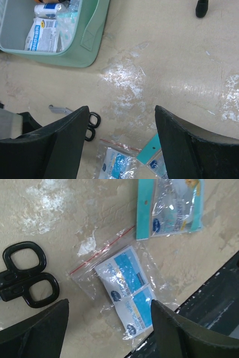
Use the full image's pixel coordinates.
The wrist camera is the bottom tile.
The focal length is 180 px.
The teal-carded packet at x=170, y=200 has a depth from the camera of 20 centimetres.
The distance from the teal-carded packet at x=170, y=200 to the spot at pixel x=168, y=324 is 15 centimetres.
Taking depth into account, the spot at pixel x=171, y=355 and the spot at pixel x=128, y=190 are 17 centimetres apart.
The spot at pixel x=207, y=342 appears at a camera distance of 6 centimetres.
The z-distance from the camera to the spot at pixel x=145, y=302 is 21 centimetres.
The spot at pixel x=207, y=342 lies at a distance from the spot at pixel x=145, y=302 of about 15 centimetres.
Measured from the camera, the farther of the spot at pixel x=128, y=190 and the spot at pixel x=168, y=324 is the spot at pixel x=128, y=190.
